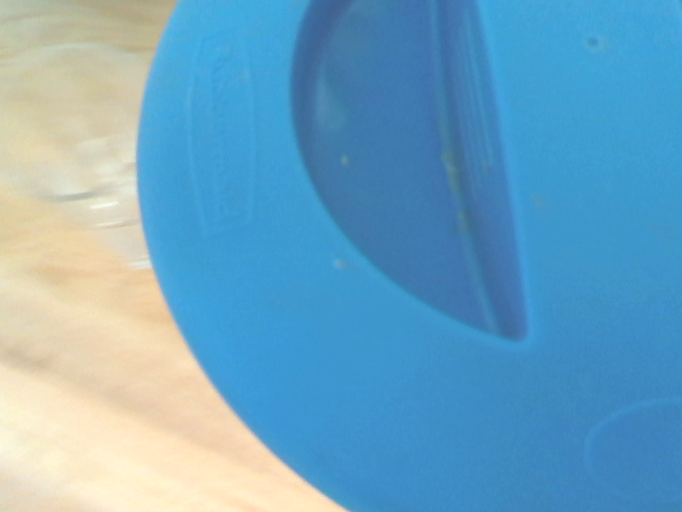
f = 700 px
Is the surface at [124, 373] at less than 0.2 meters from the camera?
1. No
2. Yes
1.
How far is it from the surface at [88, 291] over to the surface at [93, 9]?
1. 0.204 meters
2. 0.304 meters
1.
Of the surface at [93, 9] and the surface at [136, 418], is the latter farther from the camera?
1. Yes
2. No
2.
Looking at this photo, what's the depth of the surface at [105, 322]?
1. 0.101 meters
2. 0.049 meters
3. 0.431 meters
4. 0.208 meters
3.
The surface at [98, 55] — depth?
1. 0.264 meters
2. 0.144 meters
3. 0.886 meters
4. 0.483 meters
4.
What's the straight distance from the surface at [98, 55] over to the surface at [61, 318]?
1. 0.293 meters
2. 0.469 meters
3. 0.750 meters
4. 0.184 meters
4.
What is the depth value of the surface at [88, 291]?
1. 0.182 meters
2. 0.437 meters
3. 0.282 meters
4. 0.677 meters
2.
